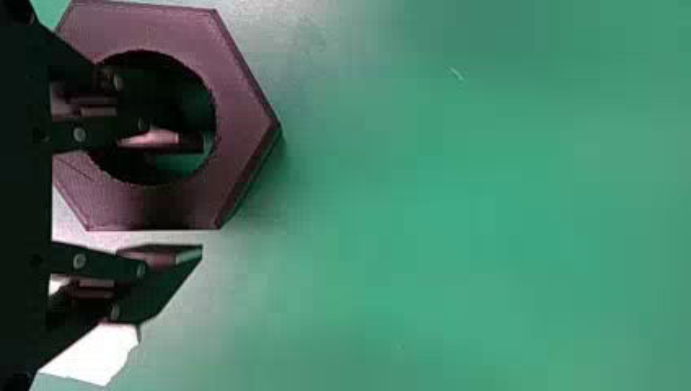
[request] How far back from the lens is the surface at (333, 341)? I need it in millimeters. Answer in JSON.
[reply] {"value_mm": 229}
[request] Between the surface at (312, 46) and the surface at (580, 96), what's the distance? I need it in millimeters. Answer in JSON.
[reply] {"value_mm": 173}
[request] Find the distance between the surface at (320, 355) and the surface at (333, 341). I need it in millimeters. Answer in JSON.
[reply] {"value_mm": 13}
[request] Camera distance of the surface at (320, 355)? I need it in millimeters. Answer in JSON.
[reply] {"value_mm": 229}
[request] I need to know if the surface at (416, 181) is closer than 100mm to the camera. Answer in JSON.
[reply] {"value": false}
